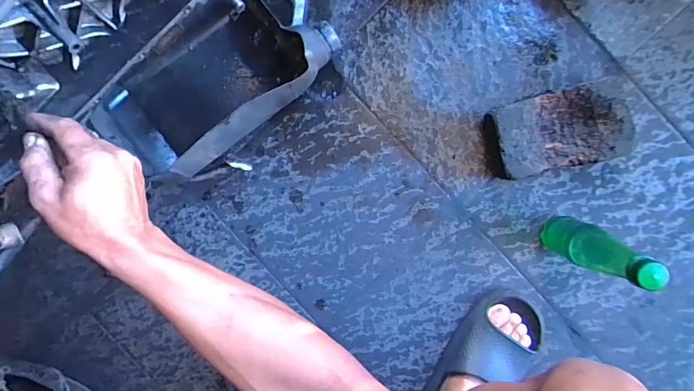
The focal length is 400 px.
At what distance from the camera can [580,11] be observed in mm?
561

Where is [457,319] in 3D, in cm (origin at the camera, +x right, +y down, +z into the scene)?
(17.3, 19.4, 62.7)

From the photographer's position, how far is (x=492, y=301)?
2.015 ft

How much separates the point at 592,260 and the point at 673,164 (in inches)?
8.42

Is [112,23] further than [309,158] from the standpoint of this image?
No

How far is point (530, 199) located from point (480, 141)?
0.369 ft

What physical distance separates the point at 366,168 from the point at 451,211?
146 mm

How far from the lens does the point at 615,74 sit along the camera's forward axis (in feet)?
1.796

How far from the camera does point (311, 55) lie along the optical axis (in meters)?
0.529

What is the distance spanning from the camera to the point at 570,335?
61.8cm

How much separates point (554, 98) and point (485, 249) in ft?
0.769

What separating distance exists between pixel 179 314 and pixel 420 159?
1.304ft

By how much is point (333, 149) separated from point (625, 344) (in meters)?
0.539

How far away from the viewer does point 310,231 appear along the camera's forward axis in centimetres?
63.8

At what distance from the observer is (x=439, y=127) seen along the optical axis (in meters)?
0.597

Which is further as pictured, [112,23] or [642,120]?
[642,120]

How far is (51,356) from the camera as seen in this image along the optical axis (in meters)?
0.703

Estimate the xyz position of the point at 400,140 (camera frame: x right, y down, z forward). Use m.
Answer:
(0.081, -0.082, 0.607)

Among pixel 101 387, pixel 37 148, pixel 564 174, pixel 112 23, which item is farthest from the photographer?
pixel 101 387

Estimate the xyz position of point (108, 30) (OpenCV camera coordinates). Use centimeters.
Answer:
(-24.2, -16.7, 40.7)

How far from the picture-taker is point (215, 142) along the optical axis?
0.540 metres

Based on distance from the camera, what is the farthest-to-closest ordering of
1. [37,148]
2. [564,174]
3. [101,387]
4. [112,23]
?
[101,387] > [564,174] > [112,23] > [37,148]
